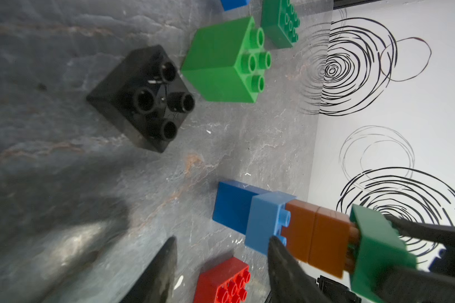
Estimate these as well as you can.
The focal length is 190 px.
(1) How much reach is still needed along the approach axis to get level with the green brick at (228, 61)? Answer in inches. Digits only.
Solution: 1.6
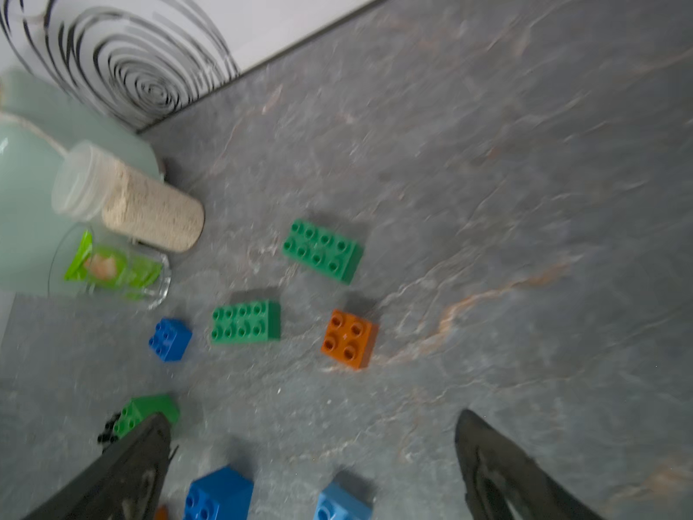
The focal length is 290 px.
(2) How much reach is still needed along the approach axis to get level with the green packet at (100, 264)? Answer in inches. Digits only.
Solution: 8.3
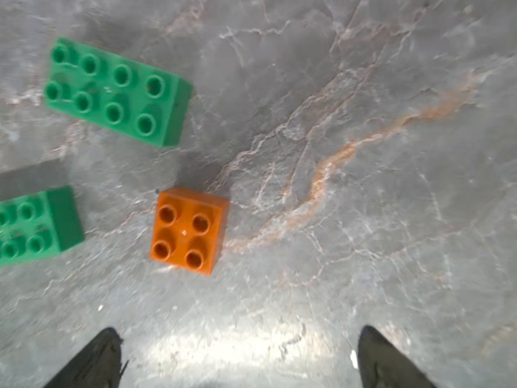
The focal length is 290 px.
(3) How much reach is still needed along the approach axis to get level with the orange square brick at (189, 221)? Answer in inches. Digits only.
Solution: 1.9
